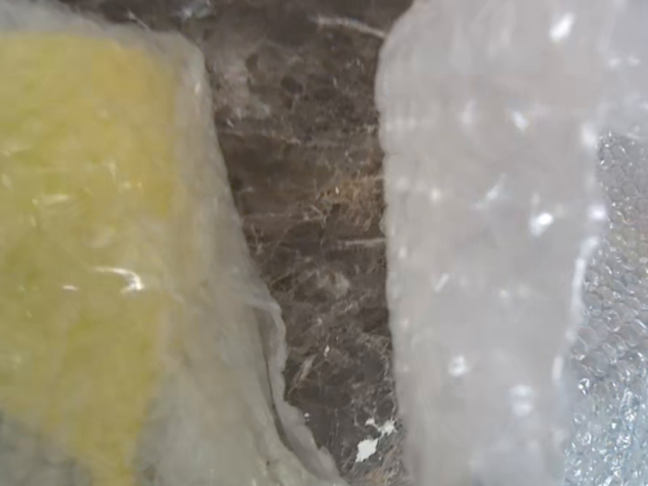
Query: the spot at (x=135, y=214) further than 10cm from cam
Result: Yes
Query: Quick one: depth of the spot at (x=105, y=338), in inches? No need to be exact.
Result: 6in
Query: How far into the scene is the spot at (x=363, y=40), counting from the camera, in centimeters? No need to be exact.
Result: 27cm
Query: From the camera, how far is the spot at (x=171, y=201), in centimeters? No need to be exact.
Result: 17cm
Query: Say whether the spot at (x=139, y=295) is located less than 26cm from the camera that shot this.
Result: Yes
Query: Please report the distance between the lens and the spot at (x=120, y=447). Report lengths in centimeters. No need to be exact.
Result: 16cm
